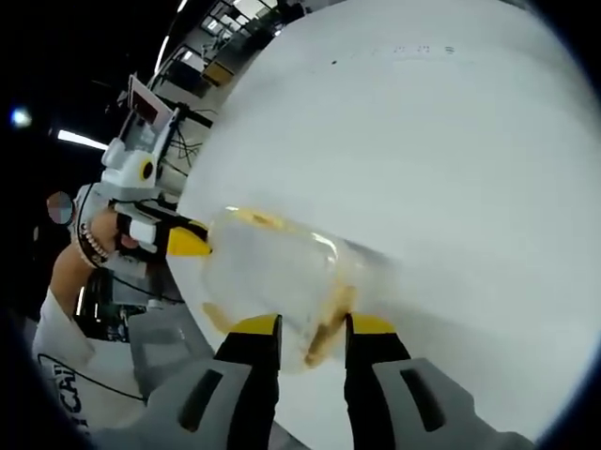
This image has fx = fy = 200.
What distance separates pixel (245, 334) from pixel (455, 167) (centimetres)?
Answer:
20.5 centimetres.
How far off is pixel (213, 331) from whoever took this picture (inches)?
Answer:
11.9 inches.
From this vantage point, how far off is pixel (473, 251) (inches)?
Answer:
4.7 inches.
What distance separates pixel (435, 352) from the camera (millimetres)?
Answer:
116 millimetres.
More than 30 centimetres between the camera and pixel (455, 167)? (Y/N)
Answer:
N.
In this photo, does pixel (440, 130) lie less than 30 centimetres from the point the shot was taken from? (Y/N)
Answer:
Y.
